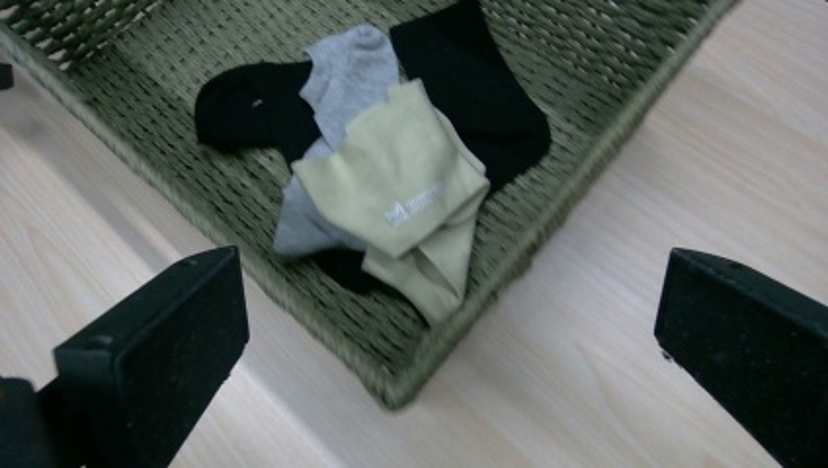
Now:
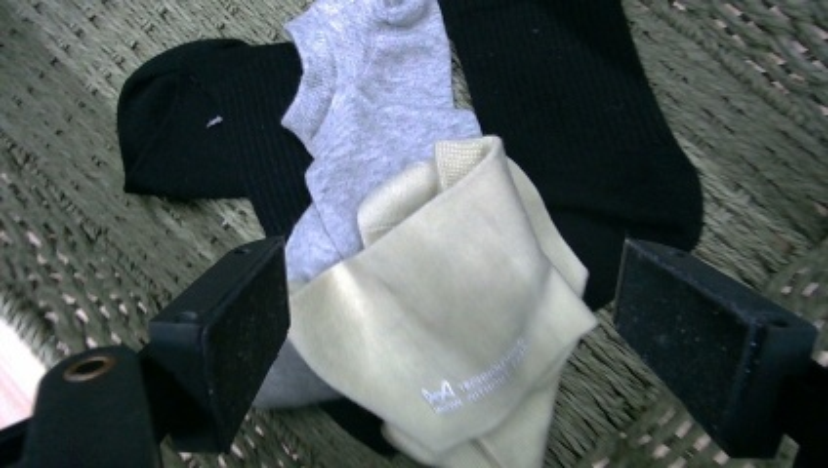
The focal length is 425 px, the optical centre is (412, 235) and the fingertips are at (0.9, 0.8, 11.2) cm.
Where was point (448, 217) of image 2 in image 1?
[394, 114]
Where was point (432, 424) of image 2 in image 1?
[391, 235]
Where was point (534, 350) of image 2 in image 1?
[451, 192]
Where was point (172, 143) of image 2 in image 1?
[230, 116]
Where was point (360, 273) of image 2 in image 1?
[345, 150]
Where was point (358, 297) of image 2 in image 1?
[345, 167]
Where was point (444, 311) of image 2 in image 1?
[395, 164]
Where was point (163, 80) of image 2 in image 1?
[225, 85]
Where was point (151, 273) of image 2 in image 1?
[211, 198]
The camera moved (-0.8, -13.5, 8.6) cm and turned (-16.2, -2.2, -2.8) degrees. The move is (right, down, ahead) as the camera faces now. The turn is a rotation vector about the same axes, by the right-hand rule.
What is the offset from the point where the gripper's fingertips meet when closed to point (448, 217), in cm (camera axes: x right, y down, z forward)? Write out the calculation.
Match in image 1: (394, 114)
Lens distortion: small
Without the rotation = (394, 114) rotated by (16.2, 2.2, 2.8) degrees = (419, -32)
Shift in y = -32 - 217 = -249 px
Pixels from centre = -32 - 235 = -267 px
Depth = (focal length * move down - pixels from centre * move ahead) / shift = (425 * (-13.5) - (-267) * 8.6) / (-249) = (-5737.5 - (-2296.2)) / (-249) = -3441.3 / (-249) = 13.8 cm
Right of the camera = (x - centre x) * depth / focal length = (448 - 412) * 13.8 / 425 = 1.2 cm
Down from the camera = (y - centre y) * depth / focal length = (217 - 235) * 13.8 / 425 = -0.6 cm
Offset = (right, down, depth) - fingertips = (1.2, -0.6, 13.8) - (0.9, 0.8, 11.2) = (0.3, -1.4, 2.6) cm
Between the fingers? no
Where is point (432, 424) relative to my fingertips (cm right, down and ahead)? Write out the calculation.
Match in image 1: (391, 235)
Lens distortion: small
Without the rotation = (391, 235) rotated by (16.2, 2.2, 2.8) degrees = (410, 111)
Shift in y = 111 - 424 = -313 px
Pixels from centre = 111 - 235 = -124 px
Depth = (focal length * move down - pixels from centre * move ahead) / shift = (425 * (-13.5) - (-124) * 8.6) / (-313) = (-5737.5 - (-1066.4)) / (-313) = -4671.1 / (-313) = 14.9 cm
Right of the camera = (x - centre x) * depth / focal length = (432 - 412) * 14.9 / 425 = 0.7 cm
Down from the camera = (y - centre y) * depth / focal length = (424 - 235) * 14.9 / 425 = 6.6 cm
Offset = (right, down, depth) - fingertips = (0.7, 6.6, 14.9) - (0.9, 0.8, 11.2) = (-0.2, 5.8, 3.7) cm
Between the fingers? no
